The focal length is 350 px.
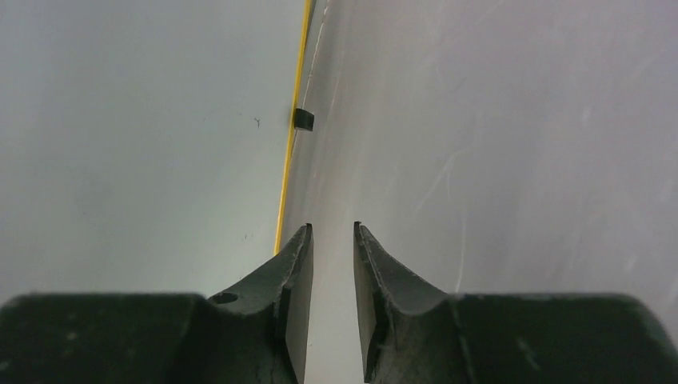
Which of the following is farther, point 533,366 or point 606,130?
point 606,130

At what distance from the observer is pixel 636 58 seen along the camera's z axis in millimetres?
115

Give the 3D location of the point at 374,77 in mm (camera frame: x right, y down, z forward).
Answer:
(24, -74, 221)

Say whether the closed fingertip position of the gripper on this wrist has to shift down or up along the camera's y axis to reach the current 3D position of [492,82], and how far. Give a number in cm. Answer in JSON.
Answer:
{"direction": "up", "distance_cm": 6.7}

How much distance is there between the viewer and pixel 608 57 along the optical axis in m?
0.12

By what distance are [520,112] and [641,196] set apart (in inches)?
2.08

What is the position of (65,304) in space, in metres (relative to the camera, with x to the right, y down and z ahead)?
(-0.027, 0.011, 0.034)

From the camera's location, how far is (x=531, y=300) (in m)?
0.03

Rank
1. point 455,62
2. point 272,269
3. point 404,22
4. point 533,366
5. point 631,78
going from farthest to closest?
1. point 404,22
2. point 455,62
3. point 631,78
4. point 272,269
5. point 533,366

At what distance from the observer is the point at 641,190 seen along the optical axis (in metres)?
0.11

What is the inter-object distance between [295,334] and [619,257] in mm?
110

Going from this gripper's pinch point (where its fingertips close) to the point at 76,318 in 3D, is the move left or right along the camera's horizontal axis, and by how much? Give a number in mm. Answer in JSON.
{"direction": "left", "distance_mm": 24}

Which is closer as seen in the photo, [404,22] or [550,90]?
[550,90]

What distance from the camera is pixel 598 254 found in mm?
118

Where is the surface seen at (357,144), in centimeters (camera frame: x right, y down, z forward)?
(1.3, -3.2, 22.9)

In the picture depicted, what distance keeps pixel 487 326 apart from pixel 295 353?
2.27 inches

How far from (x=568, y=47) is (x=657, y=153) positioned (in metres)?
0.05

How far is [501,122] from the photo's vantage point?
150 millimetres

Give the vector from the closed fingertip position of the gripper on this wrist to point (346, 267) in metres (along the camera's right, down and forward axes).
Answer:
(0.008, 0.032, 0.076)

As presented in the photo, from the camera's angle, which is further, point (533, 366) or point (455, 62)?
point (455, 62)

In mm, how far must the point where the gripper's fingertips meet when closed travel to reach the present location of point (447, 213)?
59

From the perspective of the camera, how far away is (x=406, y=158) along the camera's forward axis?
19.3cm

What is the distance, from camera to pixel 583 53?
0.418 ft

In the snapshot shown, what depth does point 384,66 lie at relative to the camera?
0.704ft

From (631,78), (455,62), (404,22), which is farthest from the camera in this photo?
(404,22)

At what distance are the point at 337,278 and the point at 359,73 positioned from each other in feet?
0.46
